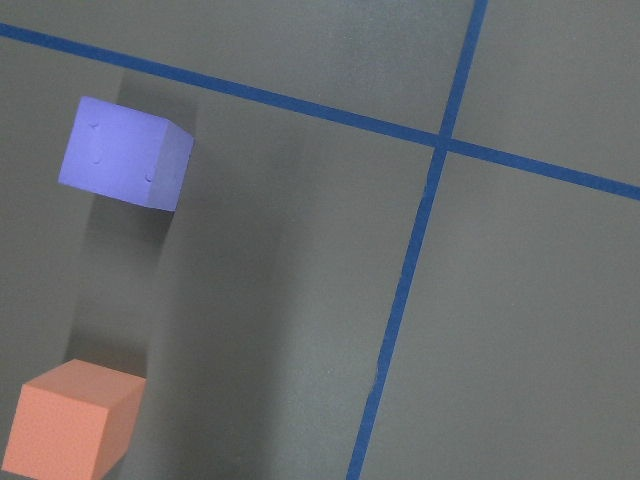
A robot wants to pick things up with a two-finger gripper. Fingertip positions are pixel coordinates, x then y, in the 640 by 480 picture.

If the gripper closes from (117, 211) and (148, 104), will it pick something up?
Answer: Yes

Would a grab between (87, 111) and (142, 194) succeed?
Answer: No

